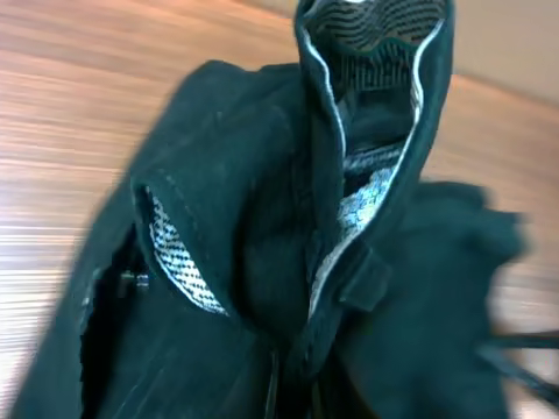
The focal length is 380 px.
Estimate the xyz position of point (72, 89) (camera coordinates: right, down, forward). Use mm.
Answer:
(-136, -80, 256)

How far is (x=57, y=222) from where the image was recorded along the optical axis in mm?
232

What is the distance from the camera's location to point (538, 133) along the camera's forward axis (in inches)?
16.49

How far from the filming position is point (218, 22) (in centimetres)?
30.7

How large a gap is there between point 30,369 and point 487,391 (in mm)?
331

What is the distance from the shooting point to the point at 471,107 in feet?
1.274

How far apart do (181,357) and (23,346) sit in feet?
0.273

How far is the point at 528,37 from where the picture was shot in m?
0.350

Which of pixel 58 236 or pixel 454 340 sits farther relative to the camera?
pixel 454 340

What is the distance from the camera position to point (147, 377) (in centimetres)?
21.7

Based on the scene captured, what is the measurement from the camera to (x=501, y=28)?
13.40 inches

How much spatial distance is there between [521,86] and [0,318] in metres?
0.528

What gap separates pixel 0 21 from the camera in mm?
252

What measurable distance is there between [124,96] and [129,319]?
15.0 cm

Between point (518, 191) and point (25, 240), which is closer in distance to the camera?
point (25, 240)

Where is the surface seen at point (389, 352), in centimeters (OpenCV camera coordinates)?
(8.5, 11.0, 28.6)

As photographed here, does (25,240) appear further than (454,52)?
No
